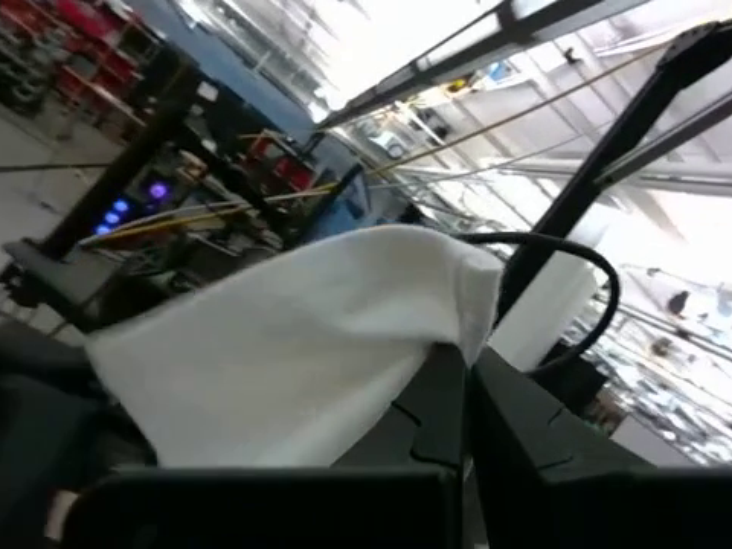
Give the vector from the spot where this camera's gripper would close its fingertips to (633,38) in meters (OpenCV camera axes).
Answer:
(1.359, -1.239, 2.303)

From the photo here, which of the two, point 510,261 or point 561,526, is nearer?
point 561,526

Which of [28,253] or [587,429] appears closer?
[587,429]

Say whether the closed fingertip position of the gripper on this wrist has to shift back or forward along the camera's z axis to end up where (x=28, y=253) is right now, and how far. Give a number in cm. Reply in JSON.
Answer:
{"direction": "forward", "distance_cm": 87.9}

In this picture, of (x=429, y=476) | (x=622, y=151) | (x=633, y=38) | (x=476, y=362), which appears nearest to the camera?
(x=429, y=476)

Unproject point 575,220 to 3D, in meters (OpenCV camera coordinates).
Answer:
(0.270, -0.070, 0.612)

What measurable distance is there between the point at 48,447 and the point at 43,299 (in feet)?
3.07

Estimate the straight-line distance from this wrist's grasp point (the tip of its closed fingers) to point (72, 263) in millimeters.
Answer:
1125

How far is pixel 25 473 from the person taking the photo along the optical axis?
160 mm

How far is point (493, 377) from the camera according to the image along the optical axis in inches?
3.37

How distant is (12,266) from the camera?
101.6 centimetres

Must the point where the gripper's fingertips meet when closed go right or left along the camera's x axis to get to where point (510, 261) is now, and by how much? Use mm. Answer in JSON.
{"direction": "right", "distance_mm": 164}

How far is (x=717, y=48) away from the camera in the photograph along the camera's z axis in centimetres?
53.7

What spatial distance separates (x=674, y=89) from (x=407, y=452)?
2.331 ft

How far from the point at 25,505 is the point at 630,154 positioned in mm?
639

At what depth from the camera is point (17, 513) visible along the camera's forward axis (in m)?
0.15

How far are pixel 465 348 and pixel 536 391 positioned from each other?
0.03m

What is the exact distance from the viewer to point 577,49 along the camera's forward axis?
2756 millimetres

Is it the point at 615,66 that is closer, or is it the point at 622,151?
the point at 622,151

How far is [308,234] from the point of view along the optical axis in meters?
0.91

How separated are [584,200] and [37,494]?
1.999 feet

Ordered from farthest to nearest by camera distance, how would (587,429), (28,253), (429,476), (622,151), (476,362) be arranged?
(28,253), (622,151), (476,362), (587,429), (429,476)

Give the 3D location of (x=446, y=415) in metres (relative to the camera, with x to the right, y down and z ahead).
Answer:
(0.012, 0.021, 0.071)

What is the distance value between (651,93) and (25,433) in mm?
698

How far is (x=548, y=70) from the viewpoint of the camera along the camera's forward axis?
312.6 centimetres

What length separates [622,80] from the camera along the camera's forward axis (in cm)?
266.2

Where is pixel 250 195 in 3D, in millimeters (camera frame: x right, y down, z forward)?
(-258, -178, 1157)
